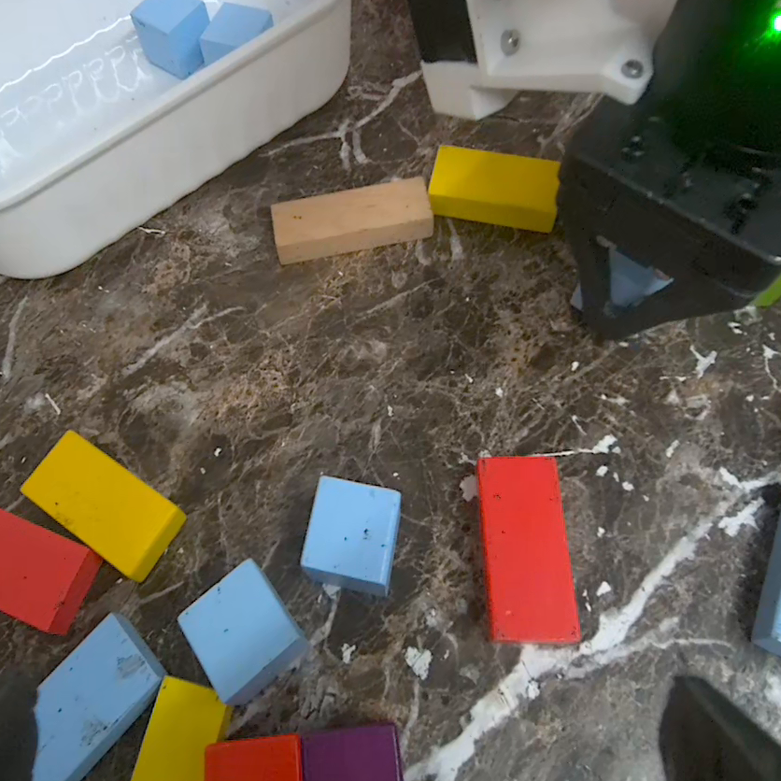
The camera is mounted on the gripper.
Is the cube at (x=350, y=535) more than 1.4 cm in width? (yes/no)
yes
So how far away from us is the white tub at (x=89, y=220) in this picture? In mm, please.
286 mm
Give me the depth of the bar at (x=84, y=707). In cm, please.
21 cm
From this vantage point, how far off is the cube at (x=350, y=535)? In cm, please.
21 cm
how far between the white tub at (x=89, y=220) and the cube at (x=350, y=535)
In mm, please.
180 mm
